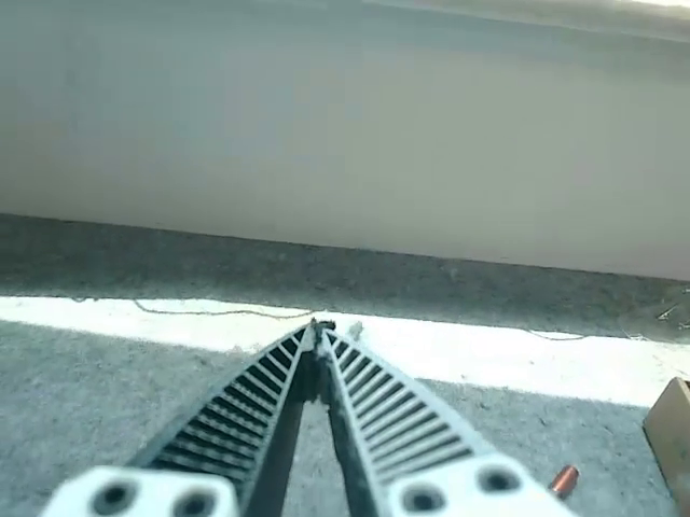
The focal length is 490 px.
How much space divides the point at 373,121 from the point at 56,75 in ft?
0.962

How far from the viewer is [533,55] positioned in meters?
0.422

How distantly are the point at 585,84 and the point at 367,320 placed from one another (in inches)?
11.28

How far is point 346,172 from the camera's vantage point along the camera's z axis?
0.485 metres

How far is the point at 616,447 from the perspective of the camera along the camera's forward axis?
0.339 m

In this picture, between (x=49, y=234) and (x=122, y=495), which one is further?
(x=49, y=234)

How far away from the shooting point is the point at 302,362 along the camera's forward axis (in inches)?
4.66

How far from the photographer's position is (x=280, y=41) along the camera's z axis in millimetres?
421

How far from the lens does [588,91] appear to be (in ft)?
1.433

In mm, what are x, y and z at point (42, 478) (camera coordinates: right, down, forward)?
(-175, 128, 280)

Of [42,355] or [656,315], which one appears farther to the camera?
[656,315]

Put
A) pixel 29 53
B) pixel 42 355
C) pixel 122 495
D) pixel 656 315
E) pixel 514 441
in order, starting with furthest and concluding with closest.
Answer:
pixel 656 315 → pixel 29 53 → pixel 42 355 → pixel 514 441 → pixel 122 495

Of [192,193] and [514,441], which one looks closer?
[514,441]

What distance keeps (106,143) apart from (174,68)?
10.8 centimetres

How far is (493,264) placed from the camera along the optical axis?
1.743 feet

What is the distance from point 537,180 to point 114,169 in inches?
16.71

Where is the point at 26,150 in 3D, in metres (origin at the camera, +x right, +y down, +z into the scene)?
(-0.318, -0.107, 0.485)

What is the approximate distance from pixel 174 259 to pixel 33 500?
25.0 cm

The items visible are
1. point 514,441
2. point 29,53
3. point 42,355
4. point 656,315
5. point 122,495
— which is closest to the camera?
point 122,495

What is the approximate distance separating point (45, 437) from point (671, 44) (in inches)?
22.14

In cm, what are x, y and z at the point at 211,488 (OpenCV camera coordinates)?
(-1.9, 3.3, 7.0)

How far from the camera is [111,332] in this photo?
387mm

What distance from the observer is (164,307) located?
0.418 m
